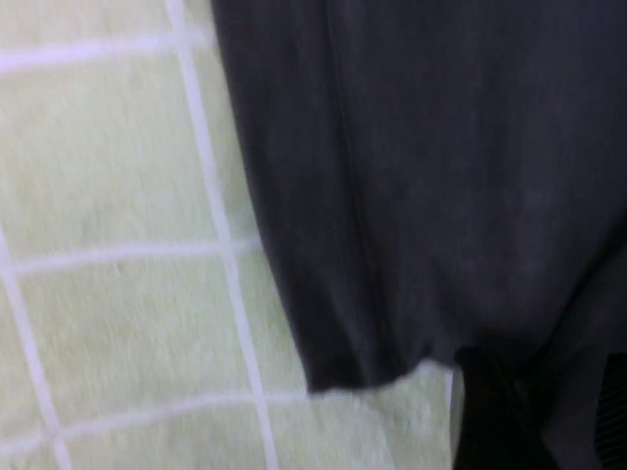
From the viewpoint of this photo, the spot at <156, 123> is 5 inches away.
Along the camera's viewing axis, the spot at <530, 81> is 5 inches out.
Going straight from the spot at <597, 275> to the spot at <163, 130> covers 4 inches.
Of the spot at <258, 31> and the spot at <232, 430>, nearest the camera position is the spot at <258, 31>.
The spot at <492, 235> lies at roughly 5 inches from the camera.
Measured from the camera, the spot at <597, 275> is 5 inches away.
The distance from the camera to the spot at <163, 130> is 5 inches.
